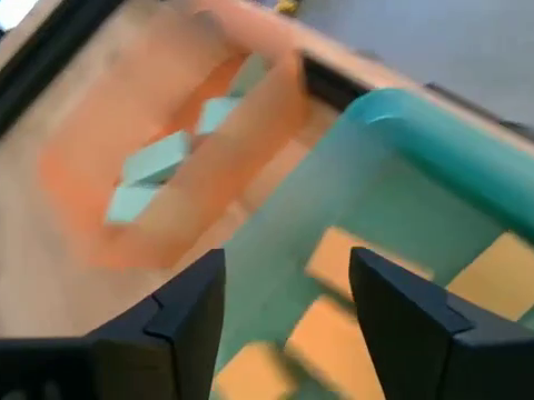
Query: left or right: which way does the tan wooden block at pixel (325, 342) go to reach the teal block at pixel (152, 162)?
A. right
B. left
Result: B
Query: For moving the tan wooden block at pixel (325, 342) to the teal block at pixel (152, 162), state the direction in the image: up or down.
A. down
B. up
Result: B
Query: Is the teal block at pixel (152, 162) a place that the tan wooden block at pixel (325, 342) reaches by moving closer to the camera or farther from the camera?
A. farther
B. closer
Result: A
